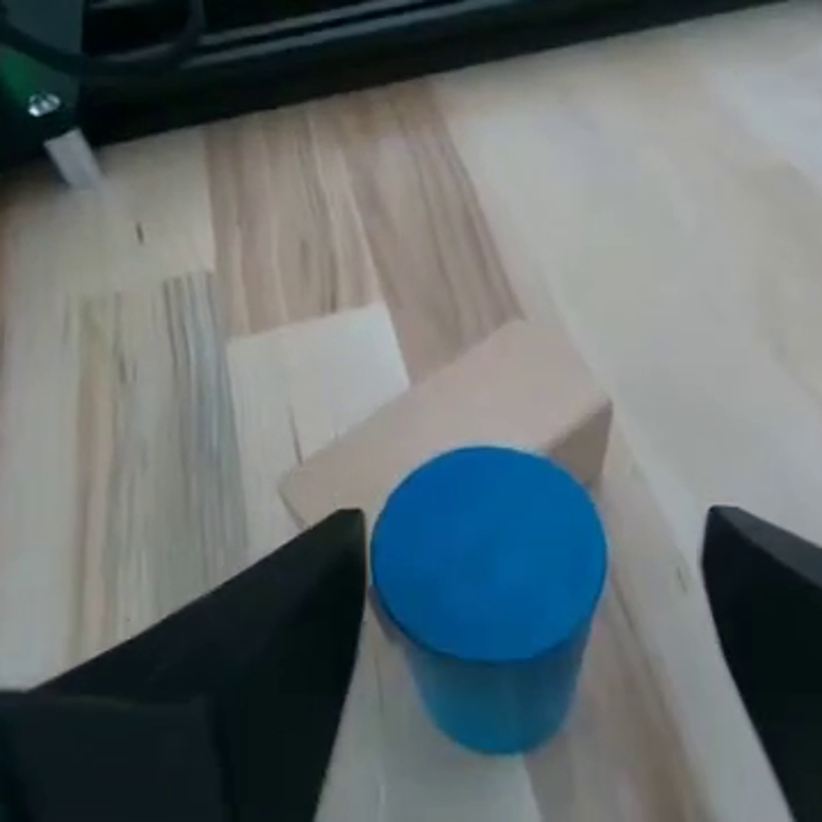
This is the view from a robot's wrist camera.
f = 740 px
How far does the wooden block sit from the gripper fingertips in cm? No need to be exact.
Distance is 4 cm.

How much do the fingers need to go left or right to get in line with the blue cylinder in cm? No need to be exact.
Best guess: 1 cm left.

